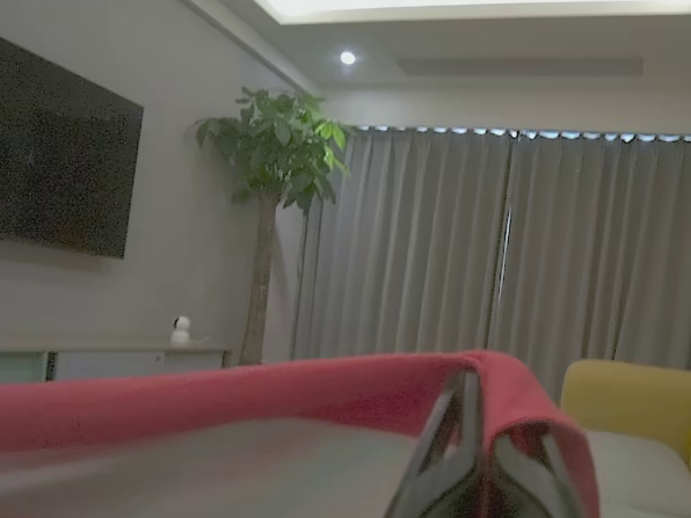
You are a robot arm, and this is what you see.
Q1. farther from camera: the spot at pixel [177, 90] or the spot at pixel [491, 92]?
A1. The spot at pixel [491, 92] sits farther back.

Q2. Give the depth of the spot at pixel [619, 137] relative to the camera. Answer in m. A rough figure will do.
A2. Approximately 3.4 m.

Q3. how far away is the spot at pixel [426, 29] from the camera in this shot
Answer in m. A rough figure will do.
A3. The depth is 3.4 m.

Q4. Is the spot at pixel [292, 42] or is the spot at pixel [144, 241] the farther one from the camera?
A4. the spot at pixel [292, 42]

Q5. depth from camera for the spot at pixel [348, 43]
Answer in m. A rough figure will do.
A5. The depth is 3.8 m.

